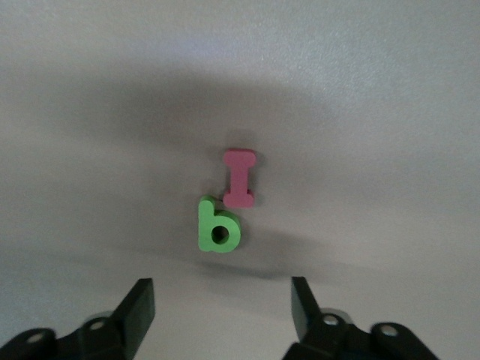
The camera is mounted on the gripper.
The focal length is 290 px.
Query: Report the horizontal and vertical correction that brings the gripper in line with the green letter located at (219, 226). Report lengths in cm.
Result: Approximately 0.2 cm left and 3.2 cm up.
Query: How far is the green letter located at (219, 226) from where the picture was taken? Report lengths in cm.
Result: Maybe 17.1 cm.
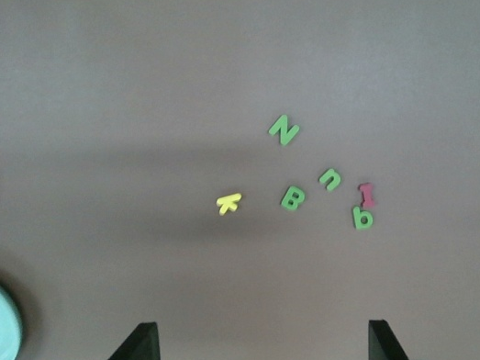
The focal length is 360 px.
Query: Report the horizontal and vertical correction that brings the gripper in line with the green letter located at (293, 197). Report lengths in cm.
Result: Approximately 2.1 cm right and 2.1 cm up.
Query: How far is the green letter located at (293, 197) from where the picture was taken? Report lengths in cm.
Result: Maybe 48.9 cm.
